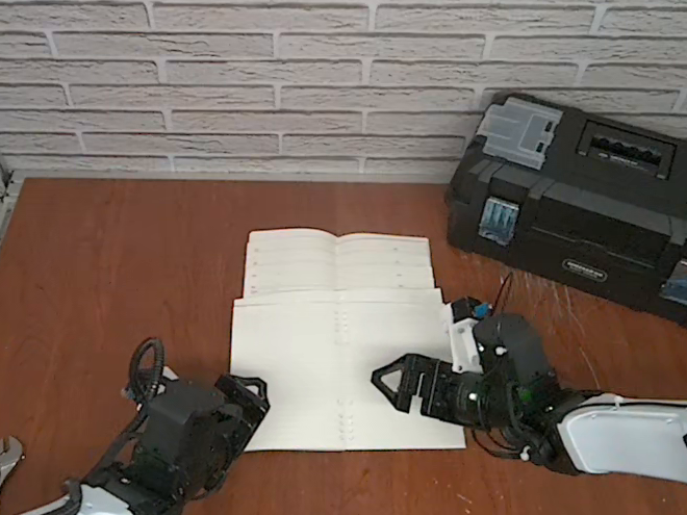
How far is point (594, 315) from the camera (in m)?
1.073
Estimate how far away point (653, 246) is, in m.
0.954
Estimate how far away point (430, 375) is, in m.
0.843
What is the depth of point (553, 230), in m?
1.007
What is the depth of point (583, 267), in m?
1.045
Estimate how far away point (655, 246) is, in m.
0.957
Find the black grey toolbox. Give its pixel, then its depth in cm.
(661, 227), 94.9 cm
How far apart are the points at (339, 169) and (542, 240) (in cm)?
38.9
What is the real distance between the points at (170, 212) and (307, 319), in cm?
32.1
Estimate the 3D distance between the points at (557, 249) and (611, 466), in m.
0.414
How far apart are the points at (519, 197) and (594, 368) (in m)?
0.252
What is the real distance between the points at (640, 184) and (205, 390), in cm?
63.6
